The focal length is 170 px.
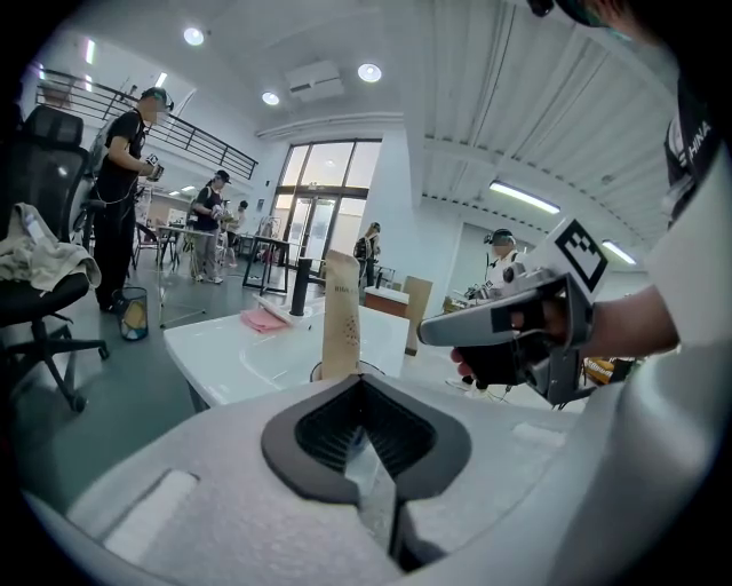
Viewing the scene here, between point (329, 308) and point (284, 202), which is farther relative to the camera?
point (284, 202)

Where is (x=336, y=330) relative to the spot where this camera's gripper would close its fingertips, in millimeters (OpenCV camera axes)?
(-35, -15, 55)

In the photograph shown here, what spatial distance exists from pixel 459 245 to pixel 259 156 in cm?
710.3

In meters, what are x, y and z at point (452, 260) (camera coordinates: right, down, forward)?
(2.006, -0.696, 3.655)

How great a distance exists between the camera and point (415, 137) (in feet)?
5.442

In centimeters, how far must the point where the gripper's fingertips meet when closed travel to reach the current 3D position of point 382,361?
29.4

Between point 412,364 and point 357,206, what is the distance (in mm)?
4151

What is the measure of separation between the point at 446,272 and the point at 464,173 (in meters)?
2.102

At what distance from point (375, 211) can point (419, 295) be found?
227.9cm

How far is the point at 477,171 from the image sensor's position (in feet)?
6.887

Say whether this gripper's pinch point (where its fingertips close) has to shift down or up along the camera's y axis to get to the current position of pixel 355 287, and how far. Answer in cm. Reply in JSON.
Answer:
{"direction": "up", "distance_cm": 5.7}

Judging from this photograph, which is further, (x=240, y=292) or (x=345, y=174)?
(x=345, y=174)

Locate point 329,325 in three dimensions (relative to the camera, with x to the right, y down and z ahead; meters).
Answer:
(-0.033, 0.034, 0.163)

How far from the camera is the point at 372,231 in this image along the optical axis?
3.298 metres

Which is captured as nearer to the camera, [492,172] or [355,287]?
[355,287]

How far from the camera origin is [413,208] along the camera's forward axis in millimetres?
3763

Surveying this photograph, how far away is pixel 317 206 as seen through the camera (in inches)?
188.21

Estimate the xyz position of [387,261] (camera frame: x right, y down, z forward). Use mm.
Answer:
(543, -695, 4022)

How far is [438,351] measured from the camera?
2.478 metres

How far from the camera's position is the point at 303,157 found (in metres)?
4.781

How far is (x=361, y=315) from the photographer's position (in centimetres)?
70.1

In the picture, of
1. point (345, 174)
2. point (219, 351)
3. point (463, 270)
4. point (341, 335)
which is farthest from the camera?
point (345, 174)

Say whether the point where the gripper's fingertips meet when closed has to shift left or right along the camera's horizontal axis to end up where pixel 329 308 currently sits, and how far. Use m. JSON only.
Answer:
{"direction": "left", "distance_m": 0.041}

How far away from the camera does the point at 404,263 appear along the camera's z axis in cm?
393.2

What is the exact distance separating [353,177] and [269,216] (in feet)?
9.538

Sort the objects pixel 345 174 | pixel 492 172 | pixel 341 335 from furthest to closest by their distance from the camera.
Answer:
pixel 345 174
pixel 492 172
pixel 341 335

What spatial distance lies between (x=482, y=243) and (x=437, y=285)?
146.9cm
